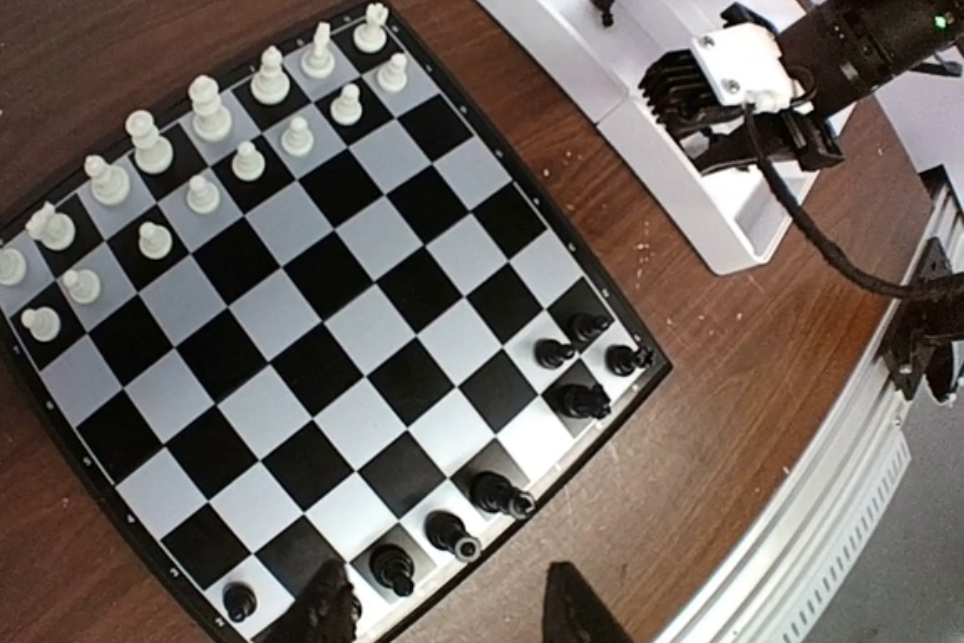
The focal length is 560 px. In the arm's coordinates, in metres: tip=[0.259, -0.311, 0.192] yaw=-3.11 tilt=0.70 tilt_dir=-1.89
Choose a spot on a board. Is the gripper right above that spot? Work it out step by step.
Board: pixel (312, 330)
Spot straight below the gripper: (350, 488)
Error right in the image ≈ -0.020 m
Error up in the image ≈ 0.073 m
Image right, in the arm's axes = (cos(yaw), sin(yaw)) = (cos(-3.11), sin(-3.11)) = (-1.000, -0.032)
Image up, in the arm's axes = (-sin(yaw), cos(yaw)) = (0.032, -1.000)
Move = error right × image right + error up × image up = -0.020 × (-1.000, -0.032) + 0.073 × (0.032, -1.000) = (0.022, -0.072) m
Target = tip + move = (0.259, -0.311) + (0.022, -0.072) = (0.281, -0.383) m
Length of the move = √(0.022² + (-0.072)²) = 0.075 m
Lined up (within 0.02 m)? 0.075 ≥ 0.02, so no
